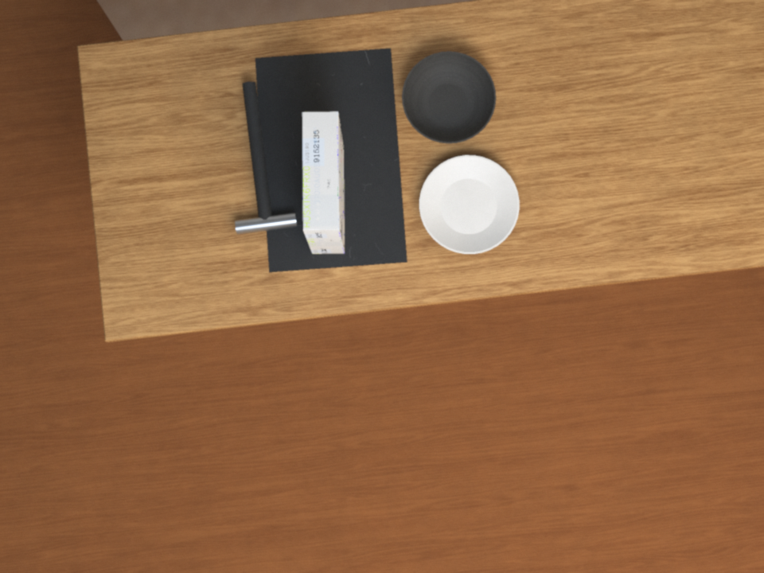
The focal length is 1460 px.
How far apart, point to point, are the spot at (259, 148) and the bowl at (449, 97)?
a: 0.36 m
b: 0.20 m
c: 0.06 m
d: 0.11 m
a
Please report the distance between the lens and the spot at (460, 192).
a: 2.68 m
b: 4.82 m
a
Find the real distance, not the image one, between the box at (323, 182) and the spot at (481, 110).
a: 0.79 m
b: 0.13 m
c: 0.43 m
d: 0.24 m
c
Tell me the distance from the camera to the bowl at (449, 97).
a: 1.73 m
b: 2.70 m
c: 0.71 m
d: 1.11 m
b
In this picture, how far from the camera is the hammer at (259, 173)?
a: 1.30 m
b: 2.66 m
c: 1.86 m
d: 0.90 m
b
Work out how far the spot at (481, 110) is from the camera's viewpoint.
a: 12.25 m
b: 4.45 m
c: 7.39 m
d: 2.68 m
d
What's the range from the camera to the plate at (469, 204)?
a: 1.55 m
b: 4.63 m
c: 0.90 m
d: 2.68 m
d
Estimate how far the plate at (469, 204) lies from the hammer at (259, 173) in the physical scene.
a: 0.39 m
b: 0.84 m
a
